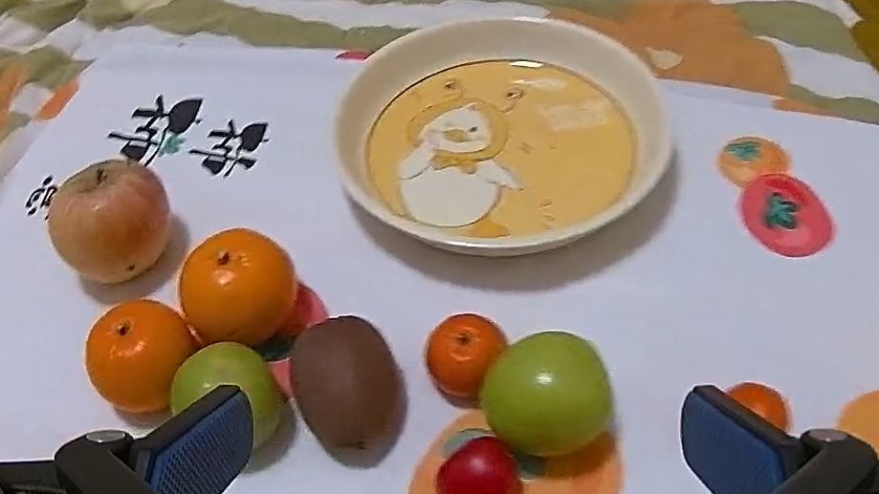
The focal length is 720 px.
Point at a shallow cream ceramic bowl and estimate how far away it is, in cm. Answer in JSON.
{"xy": [543, 41], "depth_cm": 46.9}
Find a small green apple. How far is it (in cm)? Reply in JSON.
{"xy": [548, 403], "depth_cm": 28.4}
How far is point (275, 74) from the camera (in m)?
0.508
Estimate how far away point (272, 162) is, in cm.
44.7
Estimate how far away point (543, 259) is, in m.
0.382
